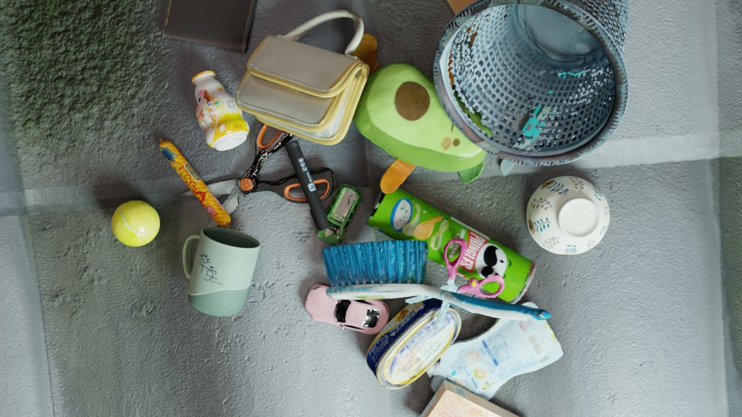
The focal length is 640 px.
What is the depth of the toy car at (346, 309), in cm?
91.5
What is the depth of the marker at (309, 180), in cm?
88.7
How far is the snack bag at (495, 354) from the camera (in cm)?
91.1
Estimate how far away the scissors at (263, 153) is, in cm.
91.5
